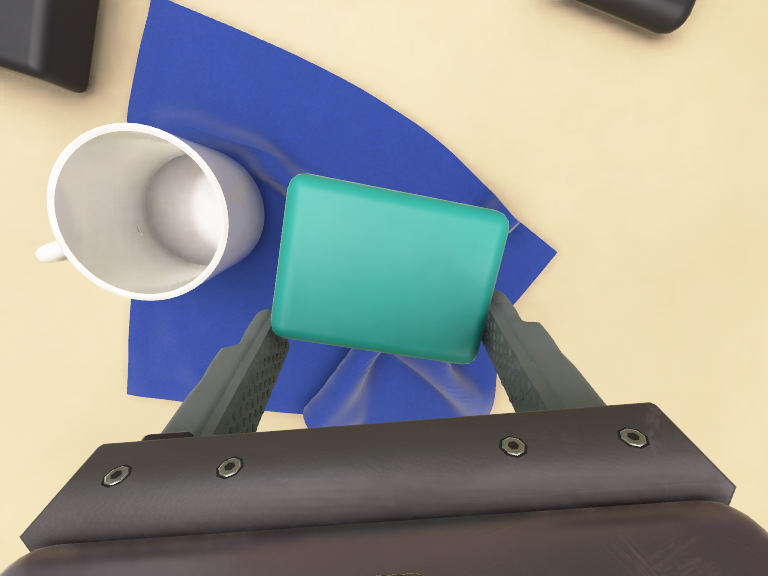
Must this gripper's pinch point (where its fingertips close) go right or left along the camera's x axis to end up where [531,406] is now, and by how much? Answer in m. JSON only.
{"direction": "right", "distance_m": 0.041}

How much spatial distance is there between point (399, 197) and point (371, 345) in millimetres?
54

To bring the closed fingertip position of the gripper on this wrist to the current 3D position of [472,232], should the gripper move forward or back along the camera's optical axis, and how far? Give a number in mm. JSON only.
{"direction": "back", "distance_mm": 31}

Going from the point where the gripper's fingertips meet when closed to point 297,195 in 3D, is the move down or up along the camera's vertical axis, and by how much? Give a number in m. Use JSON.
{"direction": "up", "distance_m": 0.045}

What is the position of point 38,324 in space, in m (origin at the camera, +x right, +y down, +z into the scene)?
(-0.298, 0.032, 0.328)

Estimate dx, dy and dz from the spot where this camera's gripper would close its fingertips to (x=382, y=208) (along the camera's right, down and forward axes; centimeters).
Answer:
(0.1, -4.1, -3.5)

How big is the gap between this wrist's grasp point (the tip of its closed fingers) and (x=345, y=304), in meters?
0.032

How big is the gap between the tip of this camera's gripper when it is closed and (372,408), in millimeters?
221

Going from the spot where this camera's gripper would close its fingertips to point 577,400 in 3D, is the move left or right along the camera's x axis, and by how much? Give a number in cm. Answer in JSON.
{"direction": "right", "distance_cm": 4.9}

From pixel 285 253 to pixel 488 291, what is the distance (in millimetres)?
73

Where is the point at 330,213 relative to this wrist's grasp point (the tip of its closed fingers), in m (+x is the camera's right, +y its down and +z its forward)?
(-0.017, -0.039, -0.036)

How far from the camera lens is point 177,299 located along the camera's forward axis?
1.070 ft

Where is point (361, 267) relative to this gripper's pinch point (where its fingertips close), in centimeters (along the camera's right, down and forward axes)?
(-0.7, -2.1, -3.1)

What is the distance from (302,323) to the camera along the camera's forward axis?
0.135 meters

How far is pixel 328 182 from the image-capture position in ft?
0.417

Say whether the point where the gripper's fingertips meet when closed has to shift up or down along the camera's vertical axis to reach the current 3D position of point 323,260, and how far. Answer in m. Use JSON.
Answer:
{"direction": "up", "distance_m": 0.023}

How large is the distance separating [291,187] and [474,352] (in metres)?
0.089

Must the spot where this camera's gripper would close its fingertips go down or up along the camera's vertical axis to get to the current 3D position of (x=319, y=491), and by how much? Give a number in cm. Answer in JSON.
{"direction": "down", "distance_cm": 1.9}

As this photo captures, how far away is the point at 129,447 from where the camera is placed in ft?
0.246

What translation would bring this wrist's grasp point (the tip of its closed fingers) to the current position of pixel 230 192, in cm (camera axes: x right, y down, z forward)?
(-9.2, -7.2, 6.8)
